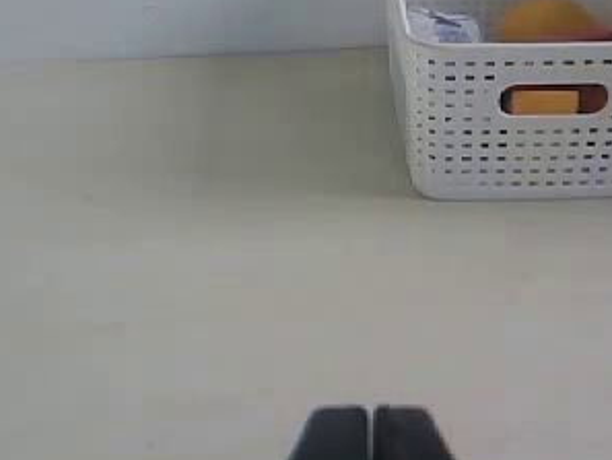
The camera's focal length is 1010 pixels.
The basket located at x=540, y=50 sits 465 mm from the camera.
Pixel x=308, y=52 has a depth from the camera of 681 mm.
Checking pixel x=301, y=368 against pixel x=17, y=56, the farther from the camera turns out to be pixel x=17, y=56.
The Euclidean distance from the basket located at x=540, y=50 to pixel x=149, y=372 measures 228 mm.
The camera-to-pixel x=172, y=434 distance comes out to 387 mm.
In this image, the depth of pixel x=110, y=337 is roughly 436 mm.
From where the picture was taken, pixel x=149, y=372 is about 417 mm away.
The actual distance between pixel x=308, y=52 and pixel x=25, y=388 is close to 343 mm.
